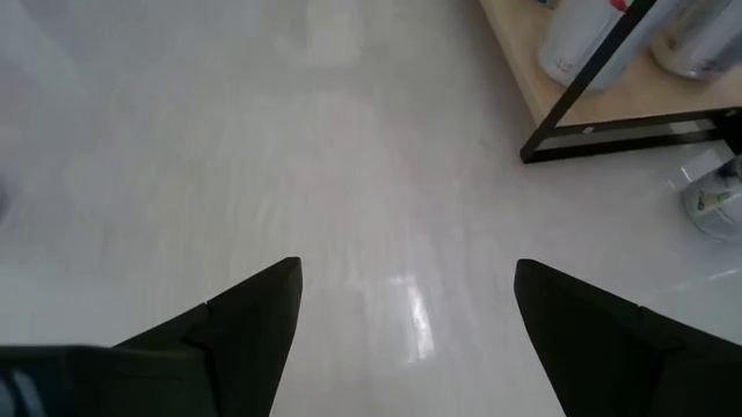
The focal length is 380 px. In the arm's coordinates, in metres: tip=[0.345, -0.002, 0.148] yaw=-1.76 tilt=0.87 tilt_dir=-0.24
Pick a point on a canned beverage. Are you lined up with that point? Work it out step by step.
Canned beverage: pixel (697, 45)
Going straight down, the gripper lands at: (378, 351)
Offset right in the image ≈ 0.232 m
Offset up in the image ≈ 0.204 m
Image right, in the arm's axes = (cos(yaw), sin(yaw)) = (cos(-1.76), sin(-1.76)) = (-0.188, -0.982)
Image up, in the arm's axes = (-sin(yaw), cos(yaw)) = (0.982, -0.188)
Move = offset right × image right + offset up × image up = 0.232 × (-0.188, -0.982) + 0.204 × (0.982, -0.188) = (0.157, -0.266) m
Goal = tip + move = (0.345, -0.002) + (0.157, -0.266) = (0.502, -0.268) m
Distance to move = √(0.157² + (-0.266)²) = 0.309 m
Lined up (within 0.02 m)? 0.309 ≥ 0.02, so no
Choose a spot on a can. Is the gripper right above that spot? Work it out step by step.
Can: pixel (586, 17)
Going straight down, the gripper lands at: (378, 351)
Offset right in the image ≈ 0.128 m
Offset up in the image ≈ 0.191 m
Image right, in the arm's axes = (cos(yaw), sin(yaw)) = (cos(-1.76), sin(-1.76)) = (-0.188, -0.982)
Image up, in the arm's axes = (-sin(yaw), cos(yaw)) = (0.982, -0.188)
Move = offset right × image right + offset up × image up = 0.128 × (-0.188, -0.982) + 0.191 × (0.982, -0.188) = (0.163, -0.162) m
Goal = tip + move = (0.345, -0.002) + (0.163, -0.162) = (0.508, -0.164) m
Distance to move = √(0.163² + (-0.162)²) = 0.230 m
Lined up (within 0.02 m)? 0.230 ≥ 0.02, so no
